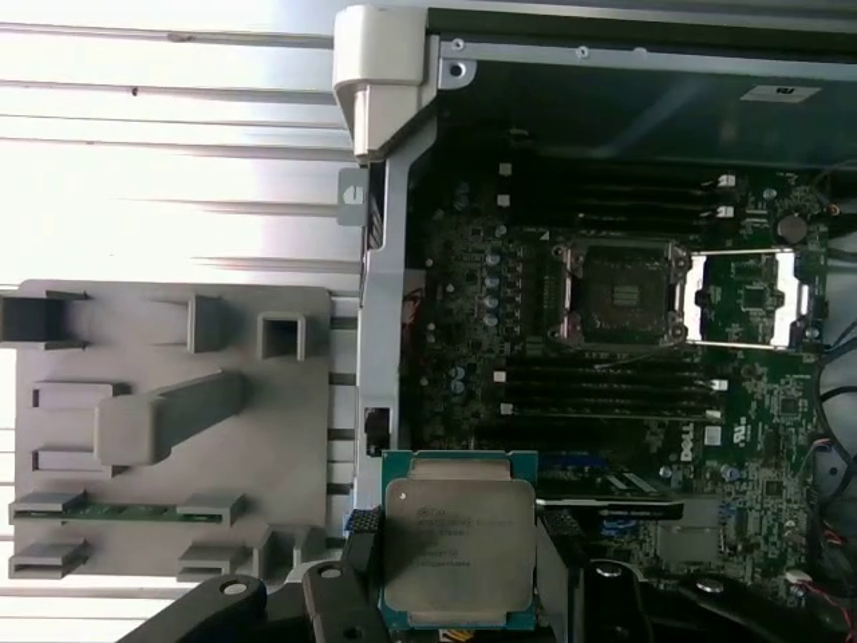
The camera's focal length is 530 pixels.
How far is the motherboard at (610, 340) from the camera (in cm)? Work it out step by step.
Real size ≈ 25.2 cm
Endpoints: (595, 531), (625, 165)
Size in the image = sqrt((625 - 595)^2 + (531 - 165)^2) = 367 px
Distance from the camera = focal length * real size / size in the image = 530 * 25.2 / 367 = 36.4 cm
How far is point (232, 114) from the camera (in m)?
0.37
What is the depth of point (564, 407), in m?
0.36
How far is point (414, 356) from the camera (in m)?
0.35
